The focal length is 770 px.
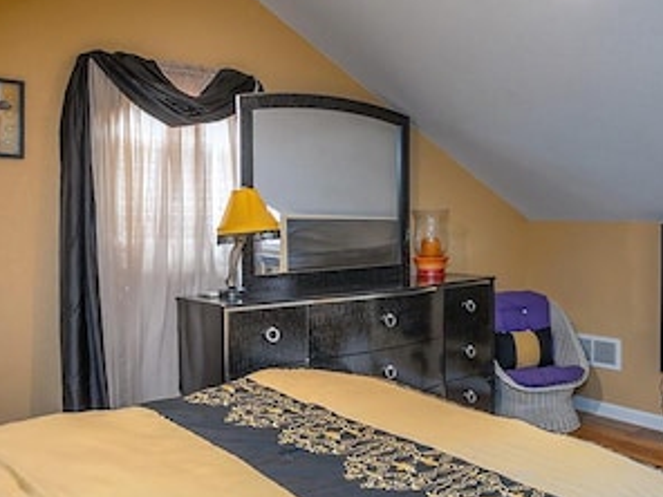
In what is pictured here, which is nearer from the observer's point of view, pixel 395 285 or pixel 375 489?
pixel 375 489

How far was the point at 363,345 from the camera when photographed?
12.4 feet

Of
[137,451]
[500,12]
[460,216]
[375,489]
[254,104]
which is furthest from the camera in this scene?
[460,216]

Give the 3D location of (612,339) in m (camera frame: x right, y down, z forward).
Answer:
(1.80, 0.58, 4.68)

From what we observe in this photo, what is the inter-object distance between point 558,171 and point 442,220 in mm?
771

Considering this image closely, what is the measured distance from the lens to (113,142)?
364cm

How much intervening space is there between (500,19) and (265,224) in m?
1.36

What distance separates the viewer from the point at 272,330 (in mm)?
3456

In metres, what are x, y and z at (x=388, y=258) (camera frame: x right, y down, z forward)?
(0.33, 0.06, 4.31)

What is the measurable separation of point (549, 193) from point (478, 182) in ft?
1.60

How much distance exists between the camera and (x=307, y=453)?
1.90 metres

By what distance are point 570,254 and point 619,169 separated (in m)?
1.06

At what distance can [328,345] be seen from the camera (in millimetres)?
3637

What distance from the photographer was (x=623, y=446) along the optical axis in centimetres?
413

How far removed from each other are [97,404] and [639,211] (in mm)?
3081

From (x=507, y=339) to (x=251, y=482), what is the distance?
10.4 feet

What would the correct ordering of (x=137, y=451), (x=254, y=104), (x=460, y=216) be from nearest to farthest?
(x=137, y=451), (x=254, y=104), (x=460, y=216)

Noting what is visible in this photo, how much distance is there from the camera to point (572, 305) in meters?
4.95

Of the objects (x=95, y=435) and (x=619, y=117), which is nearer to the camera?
(x=95, y=435)

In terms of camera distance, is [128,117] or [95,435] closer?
[95,435]

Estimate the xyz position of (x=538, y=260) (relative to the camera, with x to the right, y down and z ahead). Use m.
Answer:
(1.44, 0.08, 5.17)

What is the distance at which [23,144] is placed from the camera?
353 cm

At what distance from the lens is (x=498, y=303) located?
4.74 metres
